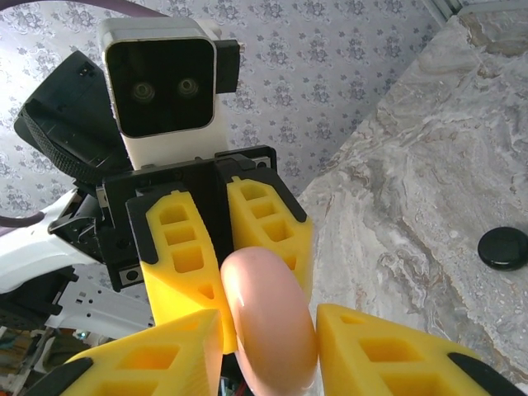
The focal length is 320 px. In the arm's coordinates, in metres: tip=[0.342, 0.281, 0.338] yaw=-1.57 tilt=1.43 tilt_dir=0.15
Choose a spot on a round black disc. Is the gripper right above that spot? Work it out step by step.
Round black disc: pixel (503, 247)
Spot straight below the gripper: (268, 320)
Error right in the picture ≈ 0.053 m
Error up in the picture ≈ 0.180 m
Picture right, in the arm's axes = (cos(yaw), sin(yaw)) = (cos(-1.57), sin(-1.57)) = (0.001, -1.000)
Picture up, in the arm's axes = (-sin(yaw), cos(yaw)) = (1.000, 0.001)
Move = error right · picture right + error up · picture up = 0.053 · (0.001, -1.000) + 0.180 · (1.000, 0.001) = (0.180, -0.053) m
New position = tip + move = (0.342, 0.281) + (0.180, -0.053) = (0.522, 0.228) m
Distance to move = √(0.180² + (-0.053)²) = 0.188 m
Lined up (within 0.02 m)? 0.188 ≥ 0.02, so no
